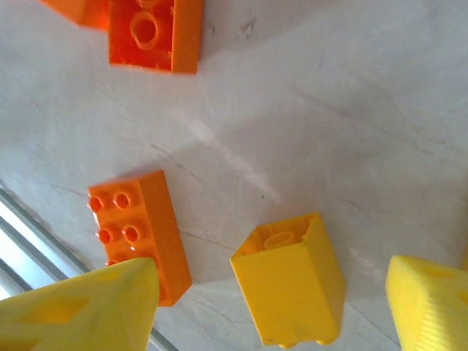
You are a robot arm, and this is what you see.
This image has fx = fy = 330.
> Should I advise someone starting from the yellow lego at (288, 293) to search to the right in the image for the orange brick at (138, 234)?
no
> Were the yellow lego at (288, 293) and the orange brick at (138, 234) swapped, would the camera then see the yellow lego at (288, 293) to the left or right of the orange brick at (138, 234)?
left
